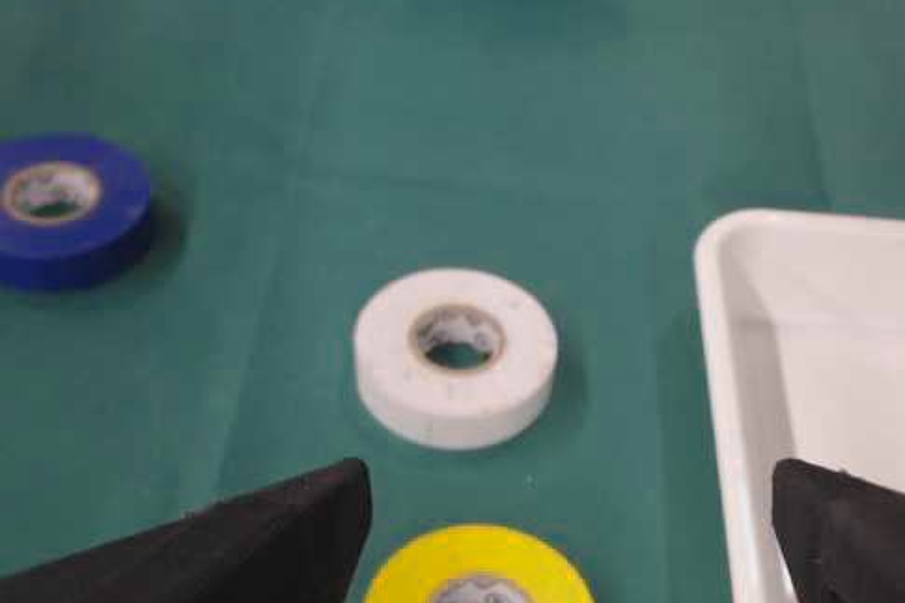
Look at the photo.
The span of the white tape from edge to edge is 2.8 inches.
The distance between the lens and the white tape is 16.5 inches.
